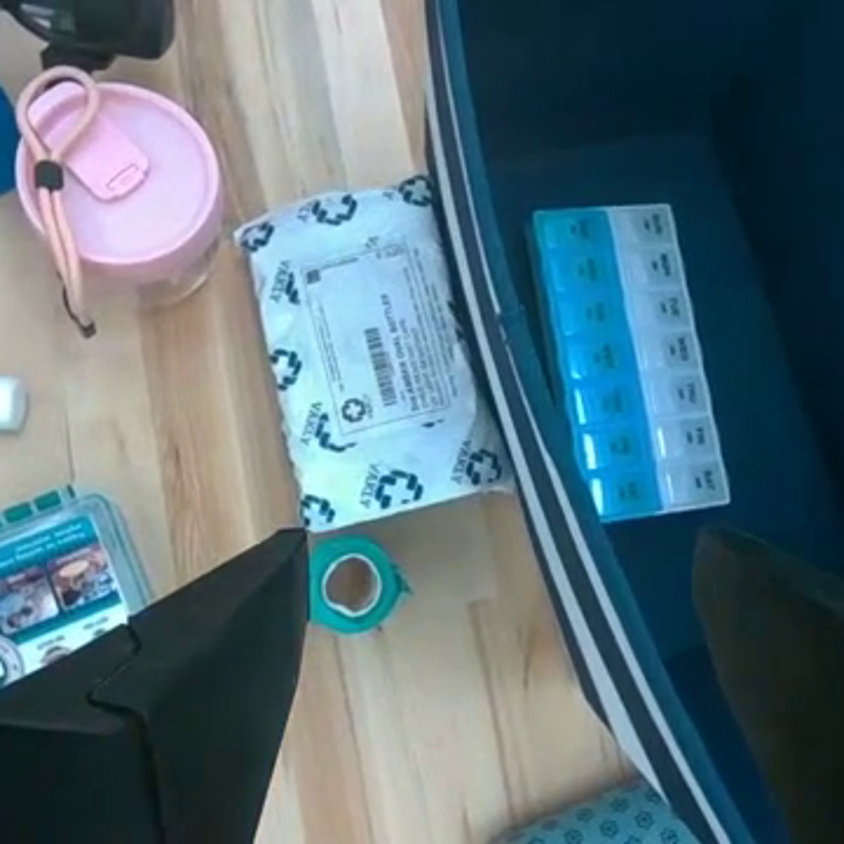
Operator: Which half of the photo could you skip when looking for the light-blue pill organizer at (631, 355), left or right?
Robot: left
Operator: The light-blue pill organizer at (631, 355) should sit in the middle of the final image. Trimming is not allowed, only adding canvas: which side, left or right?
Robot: right
